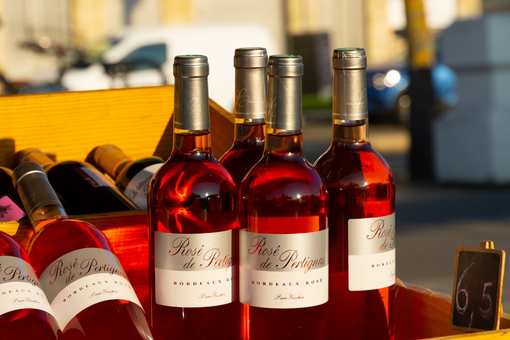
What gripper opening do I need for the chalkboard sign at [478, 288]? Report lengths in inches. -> 1.6 inches
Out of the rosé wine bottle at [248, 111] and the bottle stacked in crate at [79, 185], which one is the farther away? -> the bottle stacked in crate
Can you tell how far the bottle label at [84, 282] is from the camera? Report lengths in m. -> 0.950 meters
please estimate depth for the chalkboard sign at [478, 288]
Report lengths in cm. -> 100.6 centimeters
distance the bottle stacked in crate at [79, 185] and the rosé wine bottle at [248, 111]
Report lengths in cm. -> 26.4 centimeters
